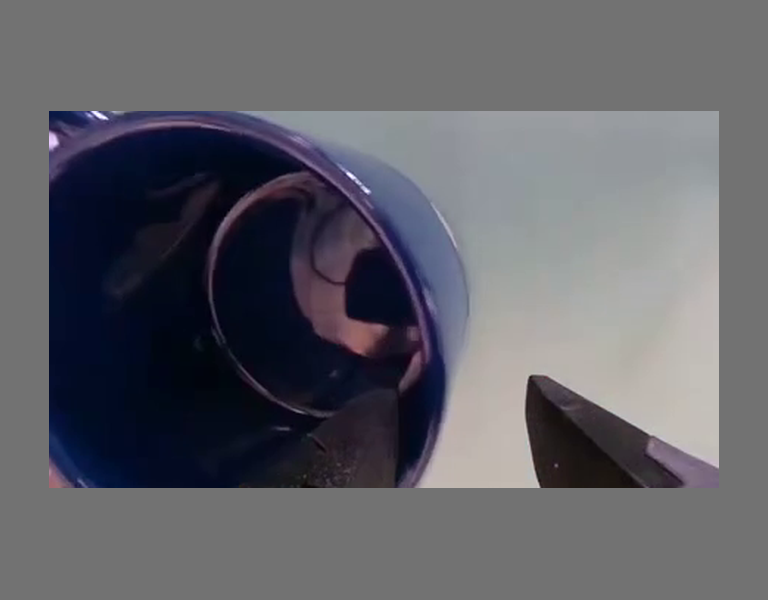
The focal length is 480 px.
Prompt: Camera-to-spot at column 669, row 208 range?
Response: roughly 15.3cm

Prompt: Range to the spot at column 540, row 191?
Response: roughly 16.2cm

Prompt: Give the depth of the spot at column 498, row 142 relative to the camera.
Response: roughly 16.2cm

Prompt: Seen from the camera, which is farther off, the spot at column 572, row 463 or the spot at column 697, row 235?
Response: the spot at column 697, row 235

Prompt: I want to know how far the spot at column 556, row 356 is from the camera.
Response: roughly 17.0cm

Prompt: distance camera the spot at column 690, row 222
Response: roughly 15.2cm

